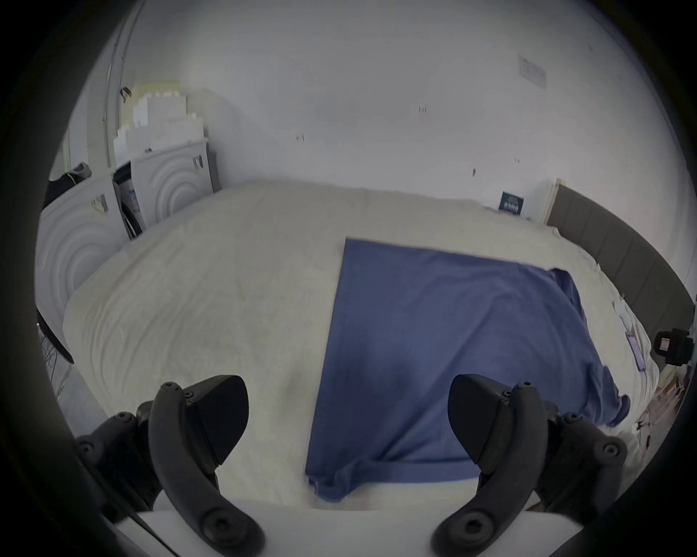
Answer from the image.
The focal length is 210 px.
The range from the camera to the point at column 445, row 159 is 90.7 centimetres.
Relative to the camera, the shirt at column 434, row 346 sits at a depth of 27.5 centimetres.
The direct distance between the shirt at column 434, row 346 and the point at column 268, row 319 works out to 25.4 centimetres.
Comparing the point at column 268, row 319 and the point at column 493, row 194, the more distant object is the point at column 493, row 194.
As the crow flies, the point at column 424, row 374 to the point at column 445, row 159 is 110.1 centimetres.
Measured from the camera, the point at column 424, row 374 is 24.0 centimetres away.
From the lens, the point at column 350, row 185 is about 108.3 centimetres away.
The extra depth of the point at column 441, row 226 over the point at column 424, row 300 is 27.1 centimetres.
